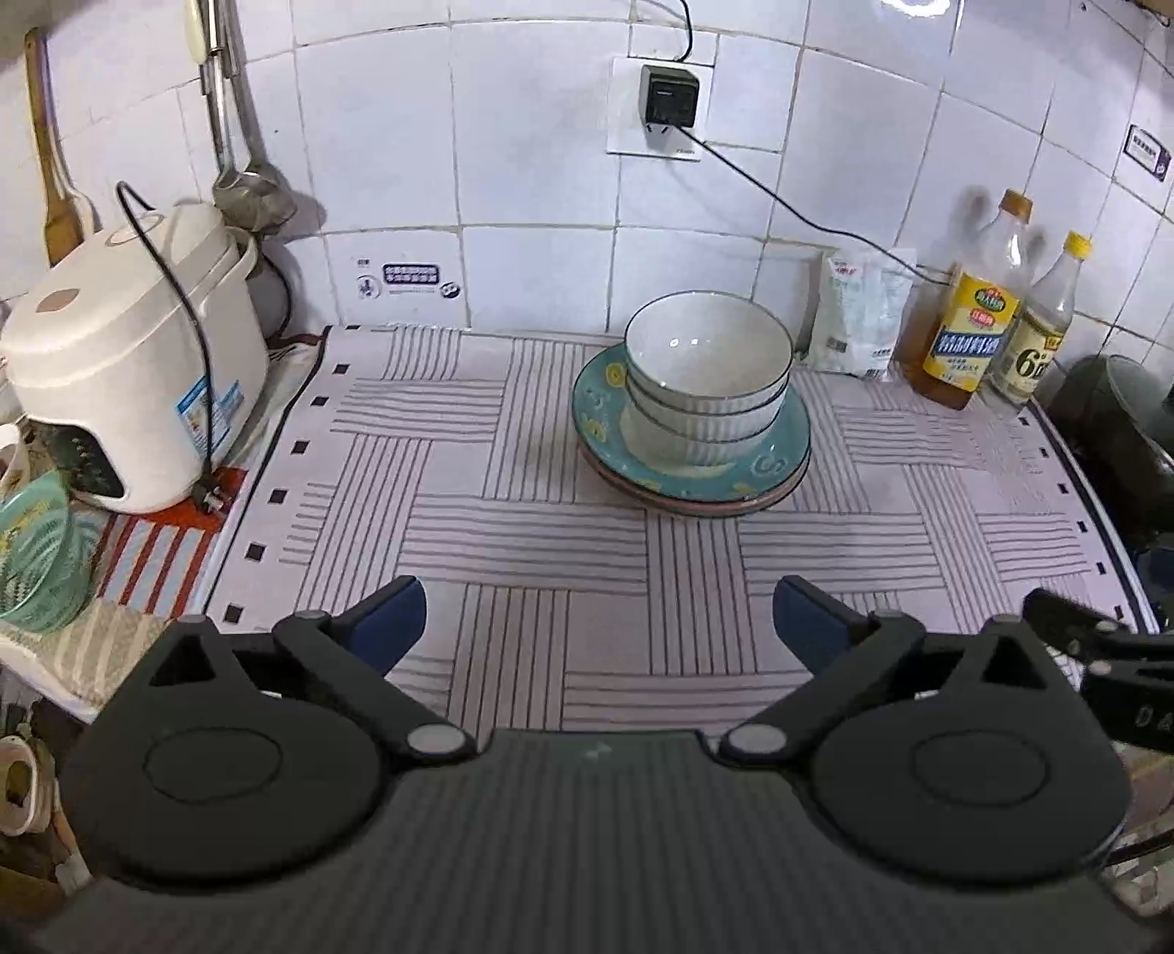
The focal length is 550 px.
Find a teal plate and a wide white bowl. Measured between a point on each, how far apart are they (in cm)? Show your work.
Teal plate: pixel (756, 481), depth ~ 39.3 cm
Wide white bowl: pixel (662, 448), depth ~ 38.6 cm
Gap in the image plane ~ 7.6 cm
Depth gap = 39.3 - 38.6 = 0.7 cm
Distance = sqrt(gap in the image plane**2 + depth gap**2) = sqrt(7.6**2 + 0.7**2) = 7.6 cm
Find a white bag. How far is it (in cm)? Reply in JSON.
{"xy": [862, 286], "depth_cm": 46.9}
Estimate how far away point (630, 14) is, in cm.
32.9
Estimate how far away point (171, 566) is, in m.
0.34
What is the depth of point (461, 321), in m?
0.56
